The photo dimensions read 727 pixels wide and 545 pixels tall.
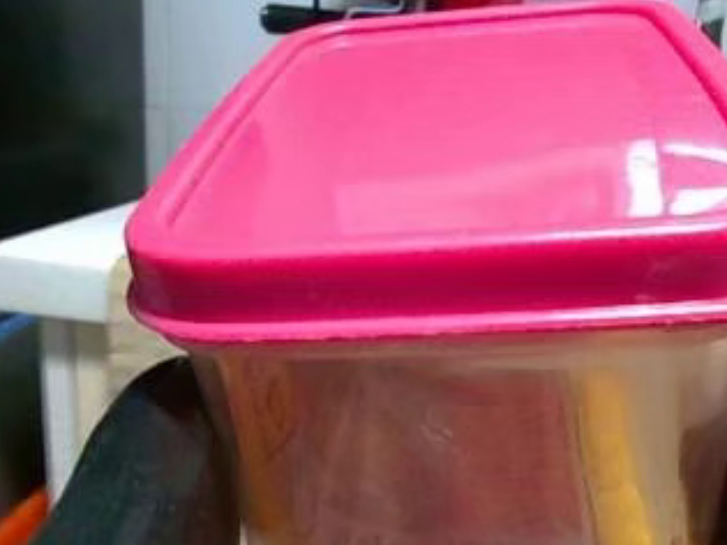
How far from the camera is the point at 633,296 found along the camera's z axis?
71 mm

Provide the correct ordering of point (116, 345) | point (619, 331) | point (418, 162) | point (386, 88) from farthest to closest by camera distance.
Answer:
point (116, 345) > point (386, 88) > point (418, 162) > point (619, 331)

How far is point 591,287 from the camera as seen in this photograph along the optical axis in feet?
0.233

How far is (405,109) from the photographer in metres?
0.114

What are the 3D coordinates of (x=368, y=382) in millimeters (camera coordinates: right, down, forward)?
(0, 10, 82)

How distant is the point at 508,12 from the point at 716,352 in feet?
0.274

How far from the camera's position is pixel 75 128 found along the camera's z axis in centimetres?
88.7

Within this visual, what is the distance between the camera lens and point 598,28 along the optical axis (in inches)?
5.29

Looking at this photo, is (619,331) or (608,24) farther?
(608,24)

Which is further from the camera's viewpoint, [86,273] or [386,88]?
[86,273]

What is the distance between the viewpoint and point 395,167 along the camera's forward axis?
0.314 ft

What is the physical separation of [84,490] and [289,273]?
0.078 ft

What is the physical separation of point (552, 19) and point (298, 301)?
0.086 metres

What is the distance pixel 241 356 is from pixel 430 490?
2.4cm

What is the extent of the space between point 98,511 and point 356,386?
0.080ft

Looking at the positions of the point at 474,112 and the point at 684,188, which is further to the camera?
the point at 474,112

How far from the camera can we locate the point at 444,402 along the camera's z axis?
0.082 metres

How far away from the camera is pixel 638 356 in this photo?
0.076m

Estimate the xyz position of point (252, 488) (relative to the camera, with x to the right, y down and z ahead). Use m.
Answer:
(-0.011, 0.022, 0.094)

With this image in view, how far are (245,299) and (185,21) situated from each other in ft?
3.363

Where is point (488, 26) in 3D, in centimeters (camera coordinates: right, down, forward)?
(1.9, -3.7, 14.4)

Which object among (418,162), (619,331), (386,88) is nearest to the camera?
(619,331)

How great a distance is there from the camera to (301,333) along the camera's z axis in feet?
0.246
